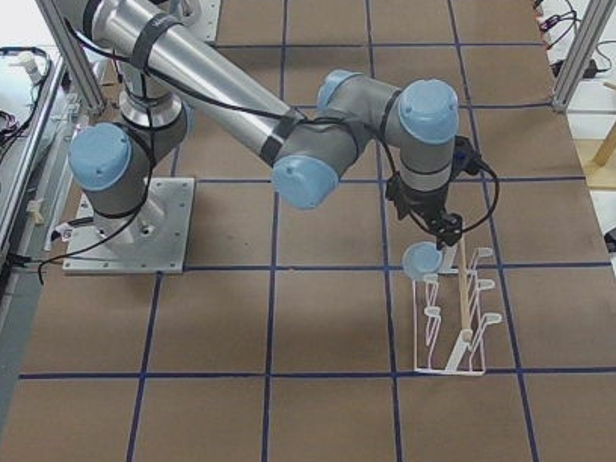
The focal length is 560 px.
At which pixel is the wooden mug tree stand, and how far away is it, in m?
(613, 160), 1.399 m
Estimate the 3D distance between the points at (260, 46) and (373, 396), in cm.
104.0
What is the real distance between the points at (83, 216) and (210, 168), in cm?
30.3
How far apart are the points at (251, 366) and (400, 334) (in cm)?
29.9
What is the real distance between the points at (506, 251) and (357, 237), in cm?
32.2
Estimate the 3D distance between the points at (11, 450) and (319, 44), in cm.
123.8
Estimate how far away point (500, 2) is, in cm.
162.8
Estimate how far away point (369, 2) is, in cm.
163.8
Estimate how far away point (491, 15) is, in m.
1.602
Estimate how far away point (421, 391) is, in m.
1.043
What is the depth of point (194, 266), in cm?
118.4
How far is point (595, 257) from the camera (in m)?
1.183
